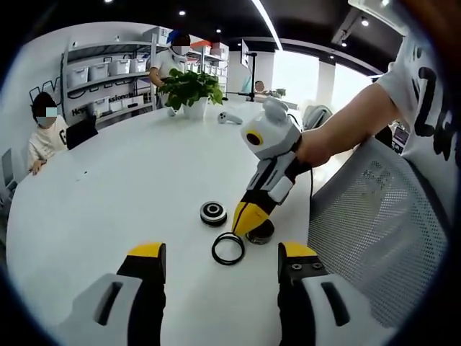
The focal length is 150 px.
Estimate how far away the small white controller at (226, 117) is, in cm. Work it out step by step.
True size: about 11.3 cm
Endpoints: (217, 117), (240, 118)
Size in pixels = sqrt((240 - 217)^2 + (118 - 117)^2) = 23 px
Distance from the camera = focal length * true size / size in pixels = 150 * 11.3 / 23 = 73.7 cm
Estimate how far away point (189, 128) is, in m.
0.655
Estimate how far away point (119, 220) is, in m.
0.217
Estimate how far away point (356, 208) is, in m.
0.181
